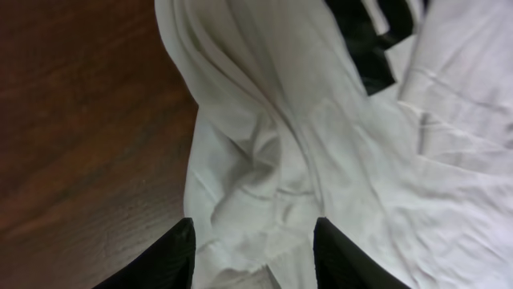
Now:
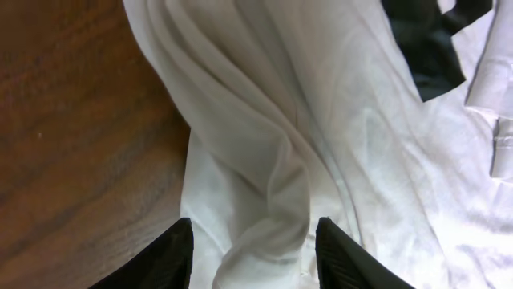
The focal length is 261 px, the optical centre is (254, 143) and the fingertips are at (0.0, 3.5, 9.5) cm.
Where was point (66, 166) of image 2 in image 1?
[102, 134]
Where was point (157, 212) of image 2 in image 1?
[169, 173]
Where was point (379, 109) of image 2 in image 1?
[335, 100]
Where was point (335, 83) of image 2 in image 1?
[303, 79]
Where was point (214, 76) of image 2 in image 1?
[219, 69]
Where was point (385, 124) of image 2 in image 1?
[339, 110]
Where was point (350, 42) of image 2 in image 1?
[315, 51]
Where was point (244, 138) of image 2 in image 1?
[236, 116]
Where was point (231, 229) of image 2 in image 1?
[224, 185]
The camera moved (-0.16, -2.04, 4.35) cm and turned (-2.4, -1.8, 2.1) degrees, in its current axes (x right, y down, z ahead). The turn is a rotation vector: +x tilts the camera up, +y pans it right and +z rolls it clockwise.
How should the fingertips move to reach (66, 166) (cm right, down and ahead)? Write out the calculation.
Same point in image 1: (102, 134)
Lens distortion: small
Corrected for the turn = (102, 134) rotated by (2.4, 1.8, -2.1) degrees = (112, 129)
Shift in x = 112 − 66 = 46 px
Pixels from centre = 112 − 254 = -142 px
Depth = (focal length × move right − pixels from centre × move ahead) / shift = (261 × (-0.16) − (-142) × 4.35) / 46 = (-41.76 − (-617.7)) / 46 = 575.94 / 46 = 12.5 cm
Right of the camera = (x − centre x) × depth / focal length = (66 − 254) × 12.5 / 261 = -9.0 cm
Down from the camera = (y − centre y) × depth / focal length = (166 − 143) × 12.5 / 261 = 1.1 cm
From the fingertips = (right, down, depth) − fingertips = (-9.0, 1.1, 12.5) − (0.0, 3.5, 9.5) = (-9.0, -2.4, 3.0) cm
Between the fingers? no
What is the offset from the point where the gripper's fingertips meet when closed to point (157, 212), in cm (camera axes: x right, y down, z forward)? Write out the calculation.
Same point in image 1: (169, 173)
Lens distortion: small
Corrected for the turn = (169, 173) rotated by (2.4, 1.8, -2.1) degrees = (179, 165)
Shift in y = 165 − 212 = -47 px
Pixels from centre = 165 − 143 = 22 px
Depth = (focal length × move down − pixels from centre × move ahead) / shift = (261 × (-2.04) − 22 × 4.35) / (-47) = (-532.44 − 95.7) / (-47) = -628.14 / (-47) = 13.4 cm
Right of the camera = (x − centre x) × depth / focal length = (157 − 254) × 13.4 / 261 = -5.0 cm
Down from the camera = (y − centre y) × depth / focal length = (212 − 143) × 13.4 / 261 = 3.5 cm
From the fingertips = (right, down, depth) − fingertips = (-5.0, 3.5, 13.4) − (0.0, 3.5, 9.5) = (-5.0, 0.0, 3.9) cm
Between the fingers? no
